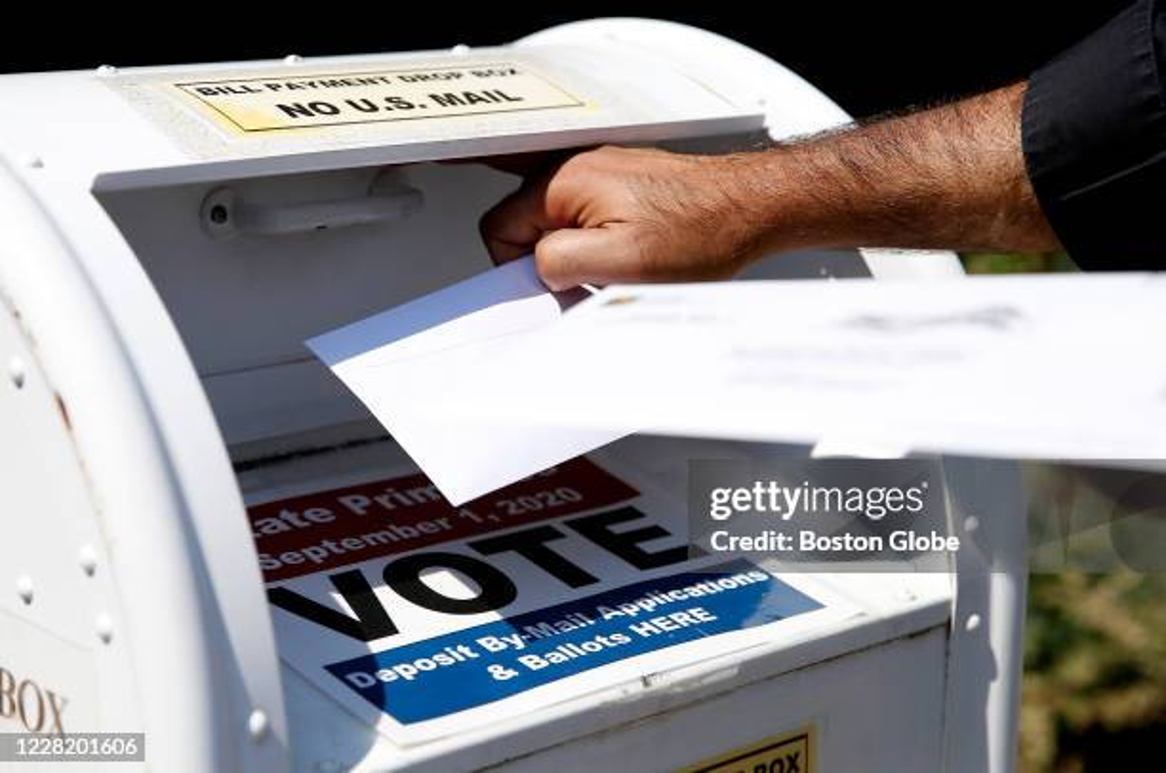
### What would a ruler say the yellow sign at pixel column 372, row 98 is, lengthwise?
Taking its longest dimension, the yellow sign at pixel column 372, row 98 measures about 20 cm.

### How long is the blue and white vote sign at pixel column 502, row 596, measured along its longest visible side?
Measured end to end, the blue and white vote sign at pixel column 502, row 596 is approximately 27 cm.

### What is the true 3D distance from the yellow sign at pixel column 372, row 98 to the blue and white vote sign at pixel column 502, row 596?
Going straight from the yellow sign at pixel column 372, row 98 to the blue and white vote sign at pixel column 502, row 596 covers 26 cm.

